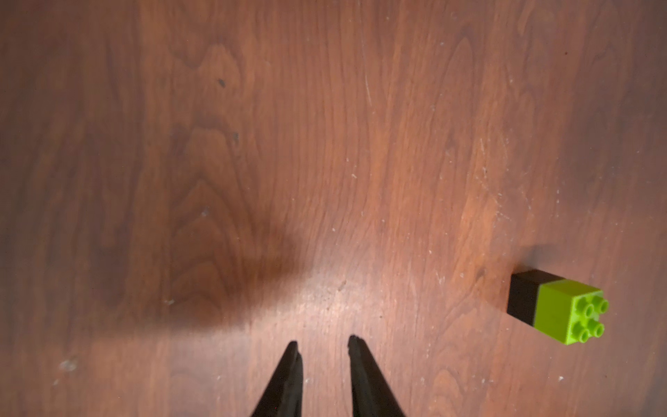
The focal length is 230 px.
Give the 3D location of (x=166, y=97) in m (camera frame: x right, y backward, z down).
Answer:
(-0.069, -0.098, -0.045)

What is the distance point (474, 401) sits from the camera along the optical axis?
0.614ft

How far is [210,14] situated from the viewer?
0.323ft

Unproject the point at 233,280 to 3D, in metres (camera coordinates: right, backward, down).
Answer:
(-0.048, -0.117, 0.032)

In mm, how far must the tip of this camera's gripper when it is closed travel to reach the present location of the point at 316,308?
38

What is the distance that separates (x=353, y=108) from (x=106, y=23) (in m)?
0.10

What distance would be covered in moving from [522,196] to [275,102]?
18.1 cm

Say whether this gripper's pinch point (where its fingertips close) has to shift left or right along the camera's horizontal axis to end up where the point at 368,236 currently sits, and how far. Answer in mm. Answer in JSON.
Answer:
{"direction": "right", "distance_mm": 22}

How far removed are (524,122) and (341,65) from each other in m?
0.14

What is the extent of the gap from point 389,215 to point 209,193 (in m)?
0.10

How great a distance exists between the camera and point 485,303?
6.88 inches

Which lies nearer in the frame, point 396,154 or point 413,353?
point 396,154

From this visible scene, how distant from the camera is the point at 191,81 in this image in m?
0.10

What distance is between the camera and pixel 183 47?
9.7 centimetres

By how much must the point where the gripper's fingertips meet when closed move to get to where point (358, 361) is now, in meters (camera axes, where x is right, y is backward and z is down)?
(0.010, 0.013, -0.001)

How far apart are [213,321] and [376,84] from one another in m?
0.14

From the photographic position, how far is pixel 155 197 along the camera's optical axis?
10.2 centimetres

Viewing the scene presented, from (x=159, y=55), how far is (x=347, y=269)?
128mm

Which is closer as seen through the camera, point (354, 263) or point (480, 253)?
point (354, 263)

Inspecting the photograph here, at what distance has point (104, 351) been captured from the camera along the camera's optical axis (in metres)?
0.10

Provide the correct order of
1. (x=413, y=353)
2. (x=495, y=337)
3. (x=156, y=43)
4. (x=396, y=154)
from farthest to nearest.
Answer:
(x=495, y=337)
(x=413, y=353)
(x=396, y=154)
(x=156, y=43)

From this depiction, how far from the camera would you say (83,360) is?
10.2 centimetres

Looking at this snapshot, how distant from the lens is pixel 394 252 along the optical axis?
14.4 cm

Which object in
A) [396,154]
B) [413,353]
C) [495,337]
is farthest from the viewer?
[495,337]

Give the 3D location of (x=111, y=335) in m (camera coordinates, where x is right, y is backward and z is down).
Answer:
(-0.098, -0.104, 0.052)

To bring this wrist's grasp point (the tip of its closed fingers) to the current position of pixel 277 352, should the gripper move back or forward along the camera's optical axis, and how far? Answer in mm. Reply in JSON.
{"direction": "forward", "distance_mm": 33}

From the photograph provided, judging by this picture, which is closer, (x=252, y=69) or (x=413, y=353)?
(x=252, y=69)
